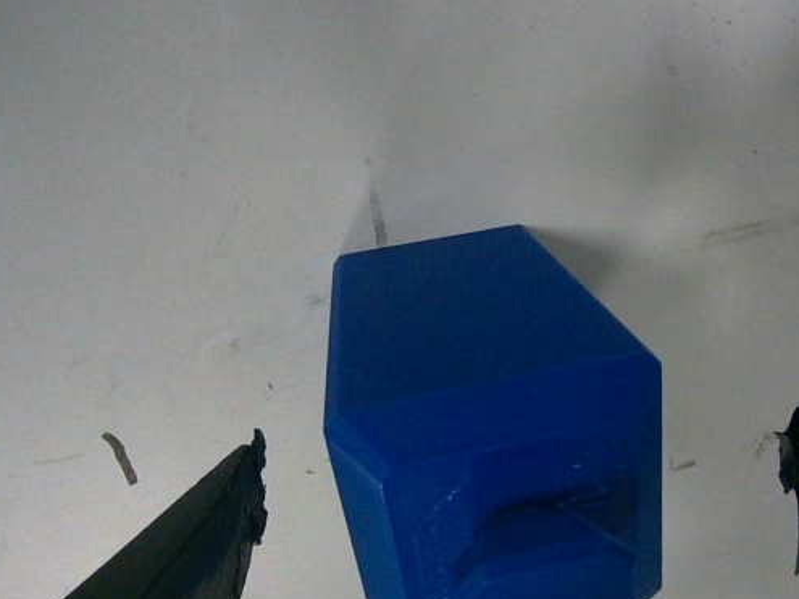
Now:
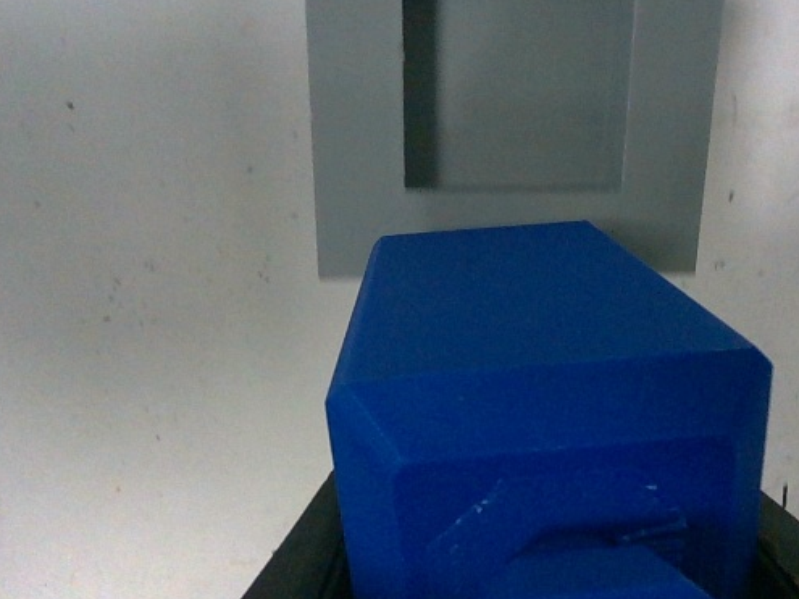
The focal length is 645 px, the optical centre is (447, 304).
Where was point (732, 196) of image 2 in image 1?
out of view
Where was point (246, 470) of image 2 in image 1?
[15, 286]
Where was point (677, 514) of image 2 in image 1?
on the gripper
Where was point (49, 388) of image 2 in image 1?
out of view
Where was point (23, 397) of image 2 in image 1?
out of view
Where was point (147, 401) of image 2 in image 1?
out of view
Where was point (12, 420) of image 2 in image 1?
out of view
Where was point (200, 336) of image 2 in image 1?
out of view
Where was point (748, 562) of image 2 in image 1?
on the gripper
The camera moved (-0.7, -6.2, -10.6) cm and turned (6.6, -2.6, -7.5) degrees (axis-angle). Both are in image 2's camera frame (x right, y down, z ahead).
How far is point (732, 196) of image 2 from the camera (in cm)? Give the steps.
Match in image 1: out of view, so can't triangulate
Depth by eye: about 23.2 cm
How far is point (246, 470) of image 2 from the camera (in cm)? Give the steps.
Match in image 1: (15, 286)
Lens distortion: small
Corrected for the turn = (15, 286) rotated by (-6.6, 2.6, 7.5) degrees = (58, 307)
Disparity in x = 58 - 246 = -188 px
Pixels from centre = 58 - 447 = -389 px
Depth = (focal length * move right - pixels from centre * move ahead) / disparity = (645 * (-0.7) - (-389) * (-10.6)) / (-188) = (-451.5 - 4123.4) / (-188) = -4574.9 / (-188) = 24.3 cm
